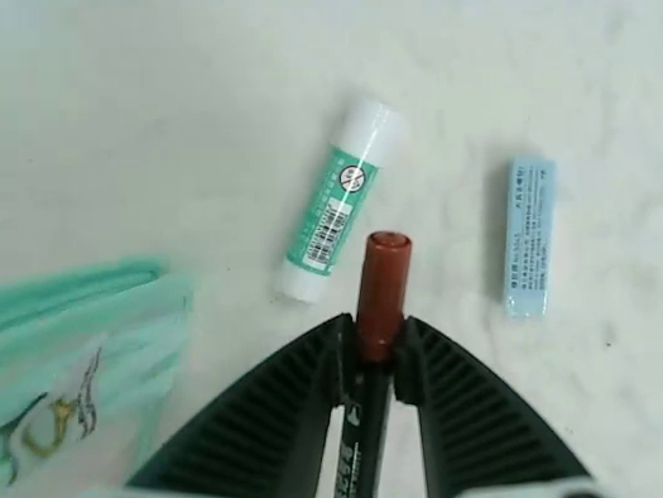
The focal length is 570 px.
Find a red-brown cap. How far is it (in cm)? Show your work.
Position in the image: (385, 279)
Edge pixels: (374, 362), (390, 231)
Apparent span = √((390 - 374)² + (362 - 231)²) = 132 px
Physical span ≈ 3.1 cm
Depth = focal length · physical span / apparent span = 570 · 3.1 / 132 = 13.4 cm
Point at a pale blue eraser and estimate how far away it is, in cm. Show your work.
Position in the image: (531, 239)
Edge pixels: (524, 317), (532, 156)
Apparent span = √((532 - 524)² + (317 - 156)²) = 161 px
Physical span ≈ 6.0 cm
Depth = focal length · physical span / apparent span = 570 · 6.0 / 161 = 21.2 cm
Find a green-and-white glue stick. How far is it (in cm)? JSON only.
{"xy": [336, 199], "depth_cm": 20.9}
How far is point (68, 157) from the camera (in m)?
0.241
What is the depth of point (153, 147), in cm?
23.5
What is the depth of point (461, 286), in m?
0.227
